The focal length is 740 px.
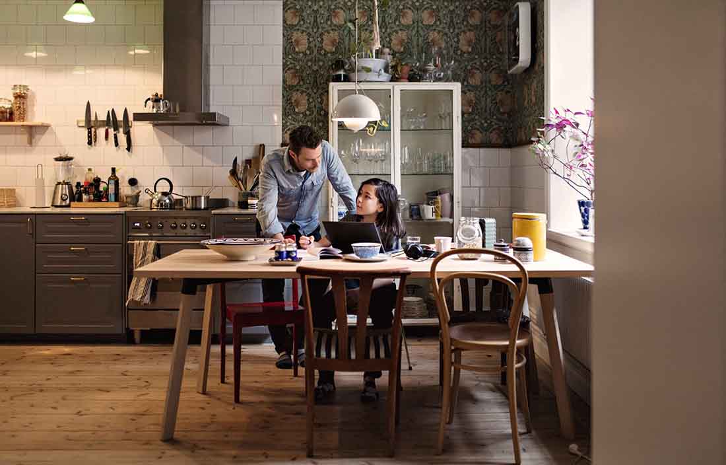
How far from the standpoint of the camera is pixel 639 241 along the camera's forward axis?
769 millimetres

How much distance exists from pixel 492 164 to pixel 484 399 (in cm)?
250

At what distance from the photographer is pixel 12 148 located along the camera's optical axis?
608cm

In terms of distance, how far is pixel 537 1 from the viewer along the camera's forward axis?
200 inches

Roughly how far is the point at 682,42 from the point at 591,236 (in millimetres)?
3605

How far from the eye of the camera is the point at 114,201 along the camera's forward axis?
5.86 metres

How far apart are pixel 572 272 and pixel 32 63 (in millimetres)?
4797

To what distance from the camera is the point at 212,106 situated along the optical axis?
19.7 ft

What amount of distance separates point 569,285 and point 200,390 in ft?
7.12

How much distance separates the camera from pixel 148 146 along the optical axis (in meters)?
6.07

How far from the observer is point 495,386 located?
429cm

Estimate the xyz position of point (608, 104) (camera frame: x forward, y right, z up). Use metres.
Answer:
(0.85, 0.28, 0.15)

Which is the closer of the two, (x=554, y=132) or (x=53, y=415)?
(x=53, y=415)

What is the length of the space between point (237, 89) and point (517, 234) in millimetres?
3112

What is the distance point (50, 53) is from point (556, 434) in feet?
16.2

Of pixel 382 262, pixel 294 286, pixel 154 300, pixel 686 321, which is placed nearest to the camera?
pixel 686 321

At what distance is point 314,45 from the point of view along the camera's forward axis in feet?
19.7

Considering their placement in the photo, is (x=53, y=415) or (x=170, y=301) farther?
(x=170, y=301)

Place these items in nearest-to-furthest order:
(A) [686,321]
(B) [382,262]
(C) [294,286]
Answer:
1. (A) [686,321]
2. (B) [382,262]
3. (C) [294,286]

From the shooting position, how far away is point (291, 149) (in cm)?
450

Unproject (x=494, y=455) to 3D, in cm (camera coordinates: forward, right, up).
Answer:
(319, 57, -96)

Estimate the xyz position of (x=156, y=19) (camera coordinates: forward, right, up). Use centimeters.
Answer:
(603, -168, 174)

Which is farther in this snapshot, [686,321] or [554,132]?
[554,132]
